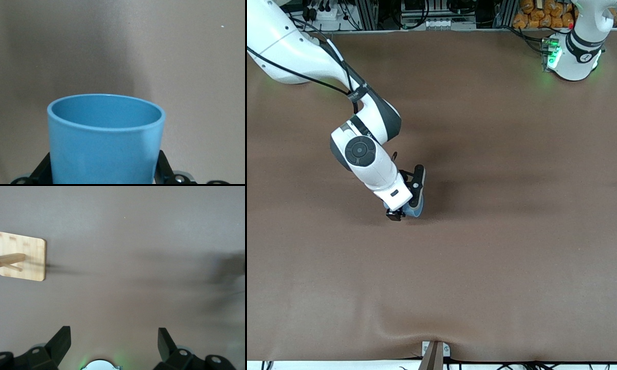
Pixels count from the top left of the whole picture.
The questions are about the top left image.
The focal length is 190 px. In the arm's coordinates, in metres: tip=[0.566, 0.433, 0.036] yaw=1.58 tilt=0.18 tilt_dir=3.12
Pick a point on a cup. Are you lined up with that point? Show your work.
Cup: pixel (106, 142)
Going straight down, the gripper lands at: (106, 157)
Error right in the picture ≈ 0.003 m
Error up in the picture ≈ 0.027 m
Picture right, in the arm's axes = (cos(yaw), sin(yaw)) = (cos(1.58), sin(1.58)) = (-0.009, 1.000)
Picture up, in the arm's axes = (-sin(yaw), cos(yaw)) = (-1.000, -0.009)
Move = error right × picture right + error up × picture up = 0.003 × (-0.009, 1.000) + 0.027 × (-1.000, -0.009) = (-0.027, 0.003) m
Target = tip + move = (0.566, 0.433) + (-0.027, 0.003) = (0.539, 0.436) m
Length of the move = √((-0.027)² + 0.003²) = 0.027 m
Lined up (within 0.02 m)? 0.027 ≥ 0.02, so no
